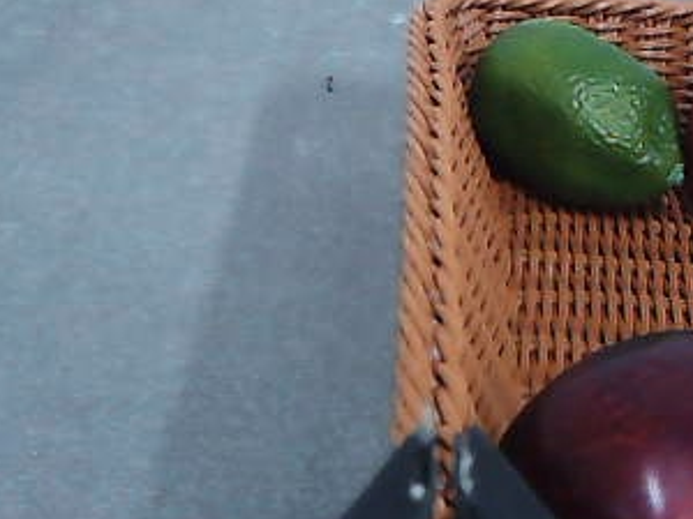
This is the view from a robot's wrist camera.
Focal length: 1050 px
1. Is the green fruit located at (576, 121) small enough across to fit a 0.1 m opening? Answer yes or no.
Yes
2. The green fruit located at (576, 121), length end to end?
0.08 m
3. Measure the straight-line distance from the dark red apple located at (664, 448) to the green fruit located at (576, 121).
0.16 m
